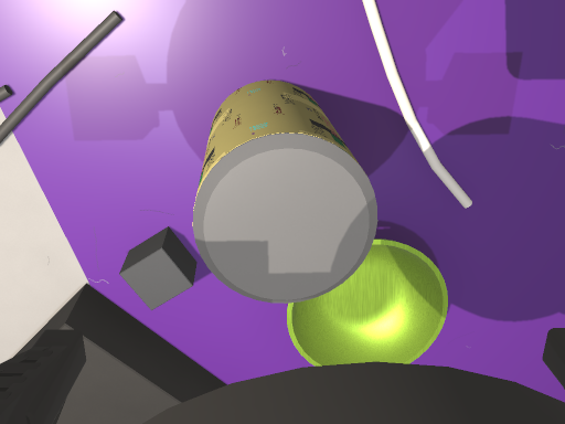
Need depth of the block @ 159,268 from the camera. Give it in m. Round it.
Answer:
0.29 metres
The can @ 280,198 to the surface at 300,274, how far, in m? Round it.
Answer:
0.03 metres
Depth reading at the can @ 280,198, in m? Round it.
Answer:
0.18 metres
Between the bowl @ 374,310 and the box @ 123,366, which is at greater depth?
Answer:
the bowl
i need the depth for the surface at 300,274
Give it in m. Round it.
Answer:
0.19 metres
Taking depth into account, what's the distance between the box @ 123,366 and the surface at 545,221, in m? Round it.
Answer:
0.27 metres
how far the surface at 68,77 from the bowl @ 374,310
Give it in m. Round it.
Answer:
0.23 metres
